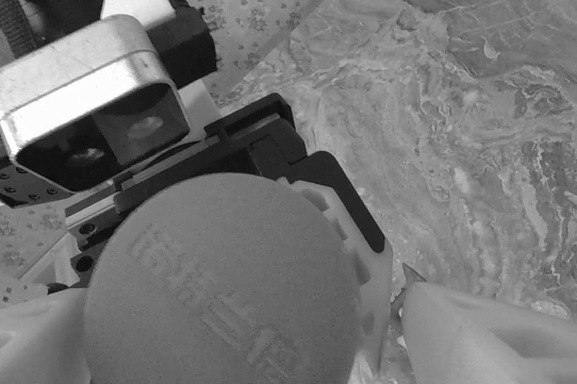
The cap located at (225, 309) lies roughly 26 millimeters from the fingertips.
